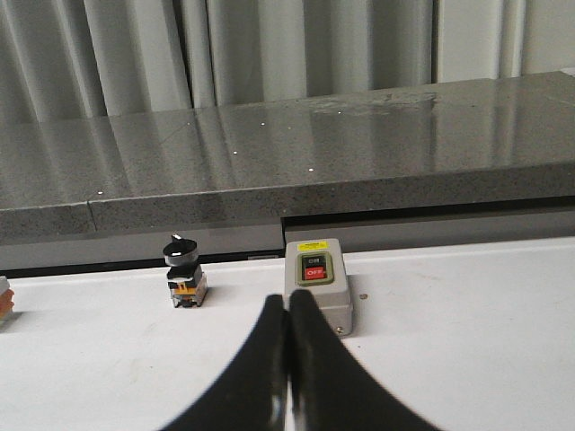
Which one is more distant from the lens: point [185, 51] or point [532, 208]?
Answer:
point [185, 51]
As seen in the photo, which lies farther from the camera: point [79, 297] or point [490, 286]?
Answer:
point [79, 297]
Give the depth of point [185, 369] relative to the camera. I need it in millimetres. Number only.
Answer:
388
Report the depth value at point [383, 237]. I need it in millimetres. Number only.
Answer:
538
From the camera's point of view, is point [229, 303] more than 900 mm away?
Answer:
No
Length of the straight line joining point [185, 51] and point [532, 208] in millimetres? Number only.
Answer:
846
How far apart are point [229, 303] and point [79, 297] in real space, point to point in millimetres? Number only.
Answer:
184
